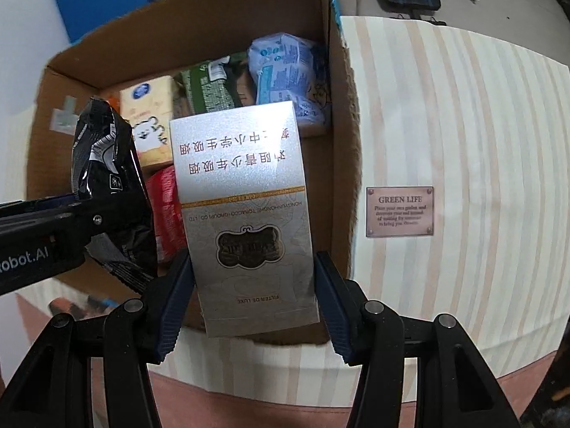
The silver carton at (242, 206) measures 4.8 centimeters across.
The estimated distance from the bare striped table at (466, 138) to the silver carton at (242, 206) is 24.4 centimeters.
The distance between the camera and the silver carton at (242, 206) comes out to 9.7 centimeters.
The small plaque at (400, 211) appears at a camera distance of 21.2 centimeters.
